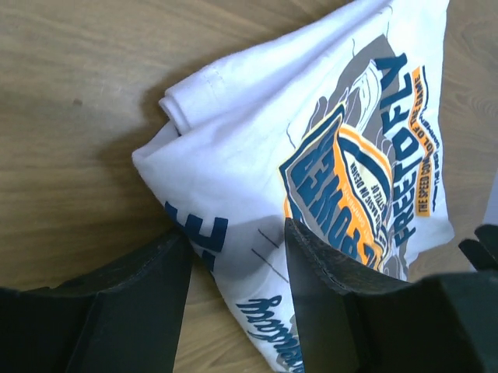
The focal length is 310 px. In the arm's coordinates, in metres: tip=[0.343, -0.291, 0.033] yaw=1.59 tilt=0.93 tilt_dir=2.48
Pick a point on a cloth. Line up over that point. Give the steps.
Cloth: at (310, 126)
Where the gripper would land: (239, 223)
Error right in the picture ≈ 0.039 m
Error up in the picture ≈ 0.046 m
Picture right, in the arm's axes = (cos(yaw), sin(yaw)) = (cos(1.59), sin(1.59)) = (-0.019, 1.000)
Picture up, in the arm's axes = (-sin(yaw), cos(yaw)) = (-1.000, -0.019)
Move = error right × picture right + error up × picture up = 0.039 × (-0.019, 1.000) + 0.046 × (-1.000, -0.019) = (-0.047, 0.038) m
Goal = tip + move = (0.343, -0.291) + (-0.047, 0.038) = (0.296, -0.253) m
Distance to move = √((-0.047)² + 0.038²) = 0.060 m
Lined up already (within 0.02 m)? 0.060 ≥ 0.02, so no
